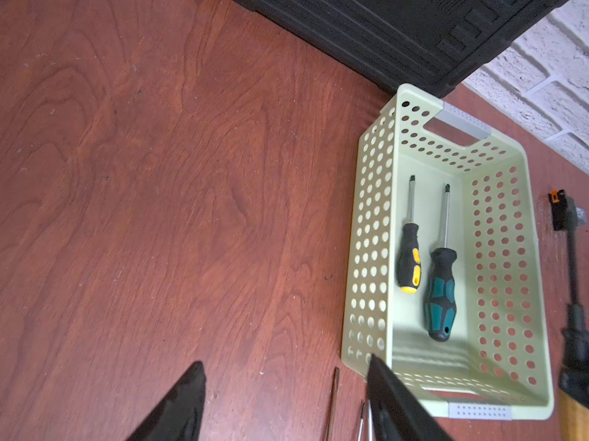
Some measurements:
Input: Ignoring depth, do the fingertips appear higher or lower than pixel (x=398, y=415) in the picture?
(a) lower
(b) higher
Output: (b)
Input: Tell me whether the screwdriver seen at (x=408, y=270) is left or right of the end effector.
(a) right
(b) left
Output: (a)
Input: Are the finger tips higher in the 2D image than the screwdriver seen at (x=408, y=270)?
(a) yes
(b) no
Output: (b)
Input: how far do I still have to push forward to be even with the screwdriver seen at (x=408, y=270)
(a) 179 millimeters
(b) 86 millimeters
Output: (a)
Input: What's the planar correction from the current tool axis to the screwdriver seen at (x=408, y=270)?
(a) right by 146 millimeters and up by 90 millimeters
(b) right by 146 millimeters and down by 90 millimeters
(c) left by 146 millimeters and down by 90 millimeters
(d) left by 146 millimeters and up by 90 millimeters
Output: (b)
